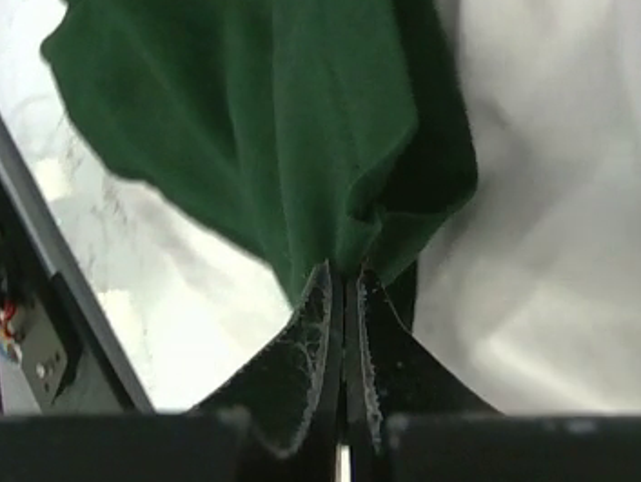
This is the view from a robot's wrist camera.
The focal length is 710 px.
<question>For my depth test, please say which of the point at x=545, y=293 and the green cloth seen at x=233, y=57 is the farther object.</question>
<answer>the green cloth seen at x=233, y=57</answer>
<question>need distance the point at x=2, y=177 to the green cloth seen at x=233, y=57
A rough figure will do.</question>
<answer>approximately 0.31 m</answer>
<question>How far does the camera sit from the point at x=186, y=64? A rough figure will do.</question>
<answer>approximately 0.25 m</answer>
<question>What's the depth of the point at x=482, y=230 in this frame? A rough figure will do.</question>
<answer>approximately 0.18 m</answer>
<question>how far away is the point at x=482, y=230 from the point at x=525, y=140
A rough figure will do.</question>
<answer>approximately 0.03 m</answer>
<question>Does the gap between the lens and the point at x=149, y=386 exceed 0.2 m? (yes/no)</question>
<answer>yes</answer>
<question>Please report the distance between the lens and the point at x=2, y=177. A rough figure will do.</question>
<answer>approximately 0.48 m</answer>
